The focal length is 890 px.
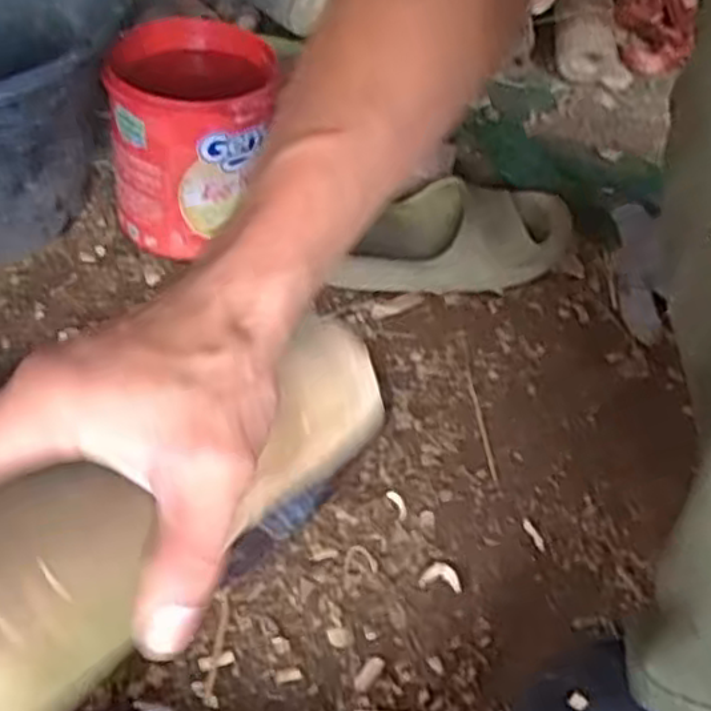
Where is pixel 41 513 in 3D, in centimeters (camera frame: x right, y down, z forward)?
(-9.3, 4.7, 25.6)

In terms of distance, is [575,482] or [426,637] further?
[575,482]

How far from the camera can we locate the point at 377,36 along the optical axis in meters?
0.339

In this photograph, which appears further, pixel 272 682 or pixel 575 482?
pixel 575 482

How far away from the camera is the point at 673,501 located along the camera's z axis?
0.665 metres

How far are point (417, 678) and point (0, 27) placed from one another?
0.648m

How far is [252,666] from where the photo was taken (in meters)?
0.545

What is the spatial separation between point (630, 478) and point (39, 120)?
1.670 ft

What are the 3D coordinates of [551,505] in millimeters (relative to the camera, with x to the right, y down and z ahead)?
(138, 107, 650)

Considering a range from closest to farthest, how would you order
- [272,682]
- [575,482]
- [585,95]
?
[272,682] < [575,482] < [585,95]

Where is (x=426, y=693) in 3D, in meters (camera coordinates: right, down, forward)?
(0.041, 0.203, 0.542)

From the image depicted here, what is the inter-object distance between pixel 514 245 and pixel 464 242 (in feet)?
0.170

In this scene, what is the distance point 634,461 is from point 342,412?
1.233 feet

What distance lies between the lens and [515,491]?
2.138 ft

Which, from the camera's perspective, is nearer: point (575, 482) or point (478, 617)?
point (478, 617)

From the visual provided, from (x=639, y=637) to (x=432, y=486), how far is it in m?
0.250

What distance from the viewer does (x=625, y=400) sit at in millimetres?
724

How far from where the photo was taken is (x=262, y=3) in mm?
969

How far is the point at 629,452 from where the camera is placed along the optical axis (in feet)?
2.265

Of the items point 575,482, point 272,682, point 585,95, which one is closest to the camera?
point 272,682

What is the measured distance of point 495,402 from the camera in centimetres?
70.3

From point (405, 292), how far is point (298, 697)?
0.352 metres

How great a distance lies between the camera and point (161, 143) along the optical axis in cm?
67.8
